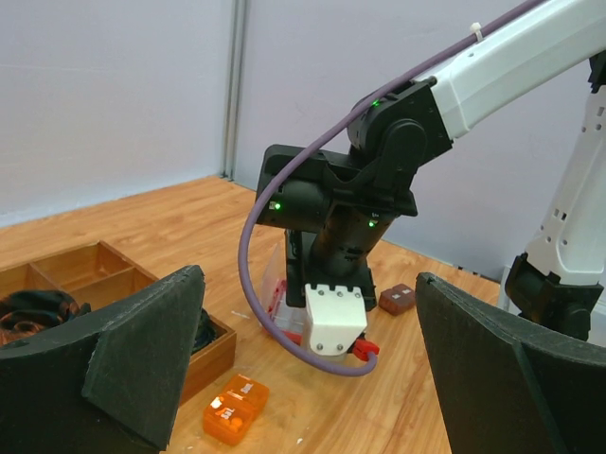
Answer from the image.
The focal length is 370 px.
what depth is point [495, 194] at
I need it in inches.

Maybe 29 inches.

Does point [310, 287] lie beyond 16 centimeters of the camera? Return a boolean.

True

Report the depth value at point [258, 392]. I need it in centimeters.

35 centimeters or so.

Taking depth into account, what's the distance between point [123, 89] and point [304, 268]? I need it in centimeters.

Around 57 centimeters, point to point.

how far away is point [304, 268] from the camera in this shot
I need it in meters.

About 0.38 meters.

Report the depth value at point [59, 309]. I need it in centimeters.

Roughly 36 centimeters from the viewpoint.

